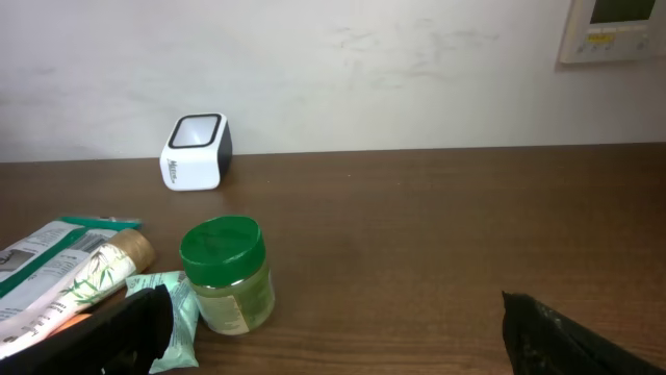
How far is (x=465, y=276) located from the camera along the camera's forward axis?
1.118ft

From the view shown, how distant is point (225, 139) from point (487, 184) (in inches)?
16.76

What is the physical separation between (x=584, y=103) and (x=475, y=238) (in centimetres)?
38.9

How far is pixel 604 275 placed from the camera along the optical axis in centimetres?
33.0

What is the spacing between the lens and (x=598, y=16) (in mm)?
520

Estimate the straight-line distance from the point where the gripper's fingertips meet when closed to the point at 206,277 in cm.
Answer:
19.0

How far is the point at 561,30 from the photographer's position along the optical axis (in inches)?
20.93

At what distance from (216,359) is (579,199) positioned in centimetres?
48.0

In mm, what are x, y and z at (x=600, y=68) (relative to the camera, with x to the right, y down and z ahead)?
(450, -196, 555)

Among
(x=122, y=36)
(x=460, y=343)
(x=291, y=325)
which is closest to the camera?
(x=460, y=343)

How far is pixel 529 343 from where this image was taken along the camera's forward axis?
0.083 m

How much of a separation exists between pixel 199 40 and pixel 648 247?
2.217ft

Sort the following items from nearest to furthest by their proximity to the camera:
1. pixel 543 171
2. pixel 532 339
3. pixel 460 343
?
pixel 532 339
pixel 460 343
pixel 543 171

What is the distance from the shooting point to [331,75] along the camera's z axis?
1.904ft

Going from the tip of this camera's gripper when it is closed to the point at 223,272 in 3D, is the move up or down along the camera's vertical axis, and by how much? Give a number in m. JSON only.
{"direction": "down", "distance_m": 0.030}

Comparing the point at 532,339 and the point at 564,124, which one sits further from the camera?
the point at 564,124

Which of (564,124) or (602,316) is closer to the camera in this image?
(602,316)

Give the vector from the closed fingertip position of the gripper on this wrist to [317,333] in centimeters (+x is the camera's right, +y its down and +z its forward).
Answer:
(-1.0, 9.3, 19.7)

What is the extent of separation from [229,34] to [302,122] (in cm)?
18.9

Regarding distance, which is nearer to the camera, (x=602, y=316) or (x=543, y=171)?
(x=602, y=316)

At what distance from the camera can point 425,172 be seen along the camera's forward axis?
0.545 meters

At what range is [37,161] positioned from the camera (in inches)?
27.22

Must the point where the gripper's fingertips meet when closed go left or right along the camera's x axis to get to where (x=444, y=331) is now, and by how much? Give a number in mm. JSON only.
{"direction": "right", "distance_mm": 98}

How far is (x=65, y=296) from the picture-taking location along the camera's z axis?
0.291 m

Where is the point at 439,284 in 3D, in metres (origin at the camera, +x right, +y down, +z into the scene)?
(0.108, 0.097, 0.333)

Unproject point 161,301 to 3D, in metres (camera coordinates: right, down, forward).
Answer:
(-0.048, 0.033, 0.095)

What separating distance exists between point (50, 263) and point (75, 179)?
11.44 inches
